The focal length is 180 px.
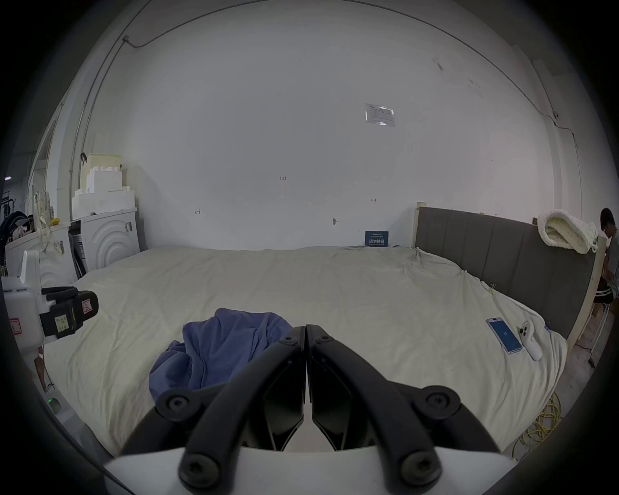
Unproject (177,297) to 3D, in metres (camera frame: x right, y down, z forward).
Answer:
(-0.459, 0.170, 0.513)

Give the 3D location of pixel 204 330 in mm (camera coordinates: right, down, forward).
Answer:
(-194, 154, 283)

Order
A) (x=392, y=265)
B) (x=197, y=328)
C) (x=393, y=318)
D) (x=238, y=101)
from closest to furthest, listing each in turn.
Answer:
(x=197, y=328)
(x=393, y=318)
(x=392, y=265)
(x=238, y=101)

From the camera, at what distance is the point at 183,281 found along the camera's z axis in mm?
630

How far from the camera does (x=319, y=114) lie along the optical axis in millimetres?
1021

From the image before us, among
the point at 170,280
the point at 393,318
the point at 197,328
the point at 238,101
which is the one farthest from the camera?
the point at 238,101

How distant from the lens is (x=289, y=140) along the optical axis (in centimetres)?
106.7

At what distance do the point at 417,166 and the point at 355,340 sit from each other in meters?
1.285

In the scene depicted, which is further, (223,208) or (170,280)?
(223,208)

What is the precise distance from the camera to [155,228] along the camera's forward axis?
118.1 centimetres

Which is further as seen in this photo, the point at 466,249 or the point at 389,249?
the point at 389,249

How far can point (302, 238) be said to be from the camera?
4.038ft

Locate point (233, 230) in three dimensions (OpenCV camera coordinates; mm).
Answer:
(-533, -125, 1204)

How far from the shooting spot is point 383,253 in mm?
1039

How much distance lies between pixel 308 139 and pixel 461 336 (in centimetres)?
126.4

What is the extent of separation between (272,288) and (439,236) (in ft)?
3.012

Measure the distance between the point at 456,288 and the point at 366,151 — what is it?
0.991 m

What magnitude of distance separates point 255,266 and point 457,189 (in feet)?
5.272

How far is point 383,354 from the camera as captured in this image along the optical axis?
33.8cm

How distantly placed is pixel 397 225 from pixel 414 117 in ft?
2.813

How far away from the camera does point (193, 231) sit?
1199mm

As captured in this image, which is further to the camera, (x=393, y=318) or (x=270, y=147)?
(x=270, y=147)

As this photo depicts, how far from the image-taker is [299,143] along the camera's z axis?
1.074 meters
